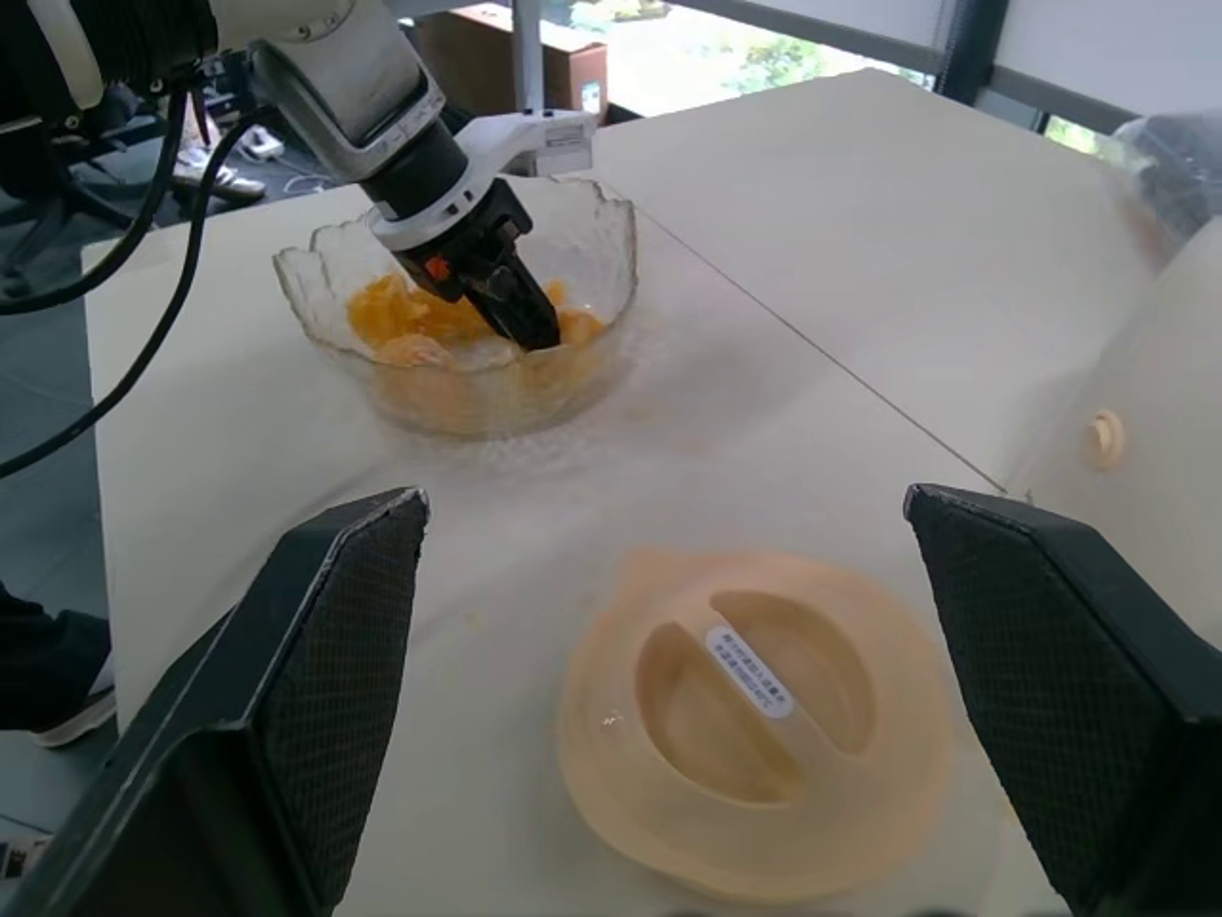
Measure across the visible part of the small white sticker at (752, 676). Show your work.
Actual span ≈ 3.9 cm
Edges: (709, 628), (787, 716)
Span in the image = sqrt((787 - 709)^2 + (716 - 628)^2) = 118 px
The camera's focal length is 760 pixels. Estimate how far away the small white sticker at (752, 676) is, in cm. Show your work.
Depth = focal length * actual span / span in the image = 760 * 3.9 / 118 = 25.1 cm
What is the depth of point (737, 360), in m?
0.437
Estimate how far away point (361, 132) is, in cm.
29.6
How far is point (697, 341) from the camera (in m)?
0.450
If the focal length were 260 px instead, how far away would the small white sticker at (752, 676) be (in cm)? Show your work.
Depth = focal length * actual span / span in the image = 260 * 3.9 / 118 = 8.6 cm
